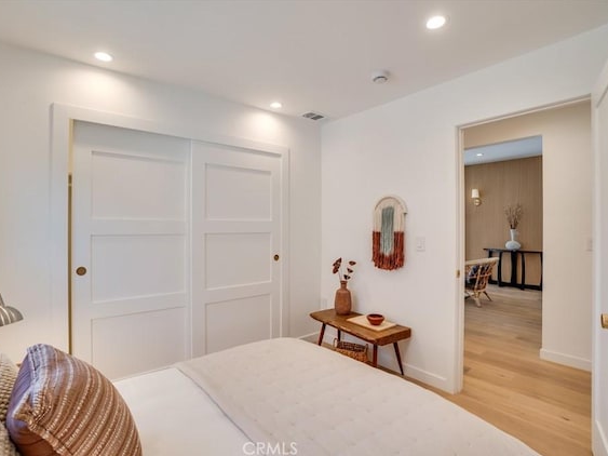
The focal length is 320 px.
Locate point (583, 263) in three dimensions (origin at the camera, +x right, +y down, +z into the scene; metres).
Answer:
(2.65, 0.33, 3.11)

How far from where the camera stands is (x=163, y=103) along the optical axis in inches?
102

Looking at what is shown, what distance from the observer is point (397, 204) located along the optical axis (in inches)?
115

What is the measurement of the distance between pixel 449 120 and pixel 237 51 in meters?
1.71

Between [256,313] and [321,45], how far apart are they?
2.37 meters

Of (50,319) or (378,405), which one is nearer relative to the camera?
(378,405)

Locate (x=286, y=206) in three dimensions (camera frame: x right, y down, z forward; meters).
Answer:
(-0.19, -0.22, 3.36)

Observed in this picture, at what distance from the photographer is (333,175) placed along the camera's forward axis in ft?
11.6

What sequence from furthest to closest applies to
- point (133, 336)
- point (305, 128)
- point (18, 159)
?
point (305, 128), point (133, 336), point (18, 159)

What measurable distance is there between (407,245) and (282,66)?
180cm

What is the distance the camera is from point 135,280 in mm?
2503

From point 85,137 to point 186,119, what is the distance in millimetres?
762

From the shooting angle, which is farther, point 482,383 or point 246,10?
point 482,383

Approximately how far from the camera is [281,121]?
10.9ft

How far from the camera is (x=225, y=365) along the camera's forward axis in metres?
1.66

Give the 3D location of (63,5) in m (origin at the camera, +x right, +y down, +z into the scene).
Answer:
(-1.26, -1.16, 1.64)

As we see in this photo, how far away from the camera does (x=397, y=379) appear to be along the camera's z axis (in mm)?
1545

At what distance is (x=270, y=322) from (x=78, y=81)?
8.41 ft

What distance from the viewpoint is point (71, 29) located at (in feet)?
6.07

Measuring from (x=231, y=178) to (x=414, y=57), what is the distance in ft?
5.84

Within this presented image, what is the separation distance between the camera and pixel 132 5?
166cm

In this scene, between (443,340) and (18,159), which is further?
(443,340)

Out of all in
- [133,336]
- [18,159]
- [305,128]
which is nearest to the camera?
[18,159]
